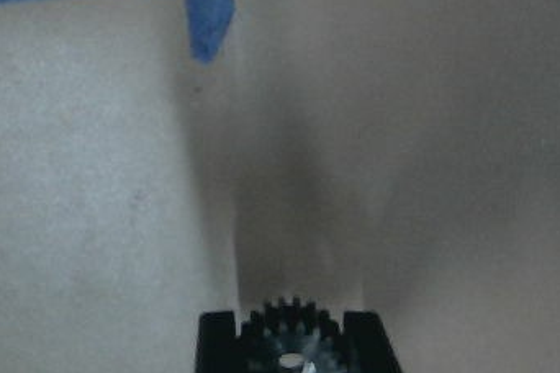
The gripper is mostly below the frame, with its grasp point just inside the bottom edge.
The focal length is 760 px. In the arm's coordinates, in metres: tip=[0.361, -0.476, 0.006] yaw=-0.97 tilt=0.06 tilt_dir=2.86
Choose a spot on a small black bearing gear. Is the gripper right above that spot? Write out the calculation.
Small black bearing gear: pixel (292, 364)
Going straight down, the gripper lands at: (288, 360)
Offset right in the picture ≈ 0.001 m
Offset up in the picture ≈ 0.008 m
Picture right, in the arm's axes = (cos(yaw), sin(yaw)) = (cos(-0.97), sin(-0.97)) = (0.565, -0.825)
Picture up, in the arm's axes = (-sin(yaw), cos(yaw)) = (0.825, 0.565)
Move = offset right × picture right + offset up × picture up = 0.001 × (0.565, -0.825) + 0.008 × (0.825, 0.565) = (0.007, 0.004) m
New position = tip + move = (0.361, -0.476) + (0.007, 0.004) = (0.368, -0.472) m
Distance to move = √(0.007² + 0.004²) = 0.008 m
Lined up (within 0.02 m)? 0.008 < 0.02, so yes
